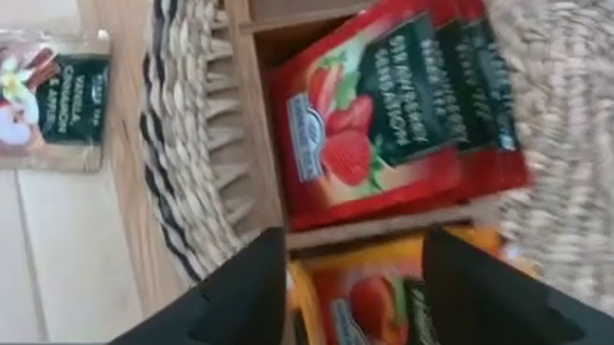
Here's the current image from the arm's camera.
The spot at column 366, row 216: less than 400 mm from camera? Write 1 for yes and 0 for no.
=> 1
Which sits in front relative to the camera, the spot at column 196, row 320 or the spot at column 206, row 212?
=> the spot at column 196, row 320
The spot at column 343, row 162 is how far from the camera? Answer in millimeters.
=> 161 mm
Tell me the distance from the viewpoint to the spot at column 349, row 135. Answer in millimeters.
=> 160 mm
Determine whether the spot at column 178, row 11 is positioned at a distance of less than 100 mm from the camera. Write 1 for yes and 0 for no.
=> 0
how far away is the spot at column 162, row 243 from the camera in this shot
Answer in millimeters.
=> 215 mm
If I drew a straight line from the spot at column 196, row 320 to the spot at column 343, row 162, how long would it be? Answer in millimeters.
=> 103 mm
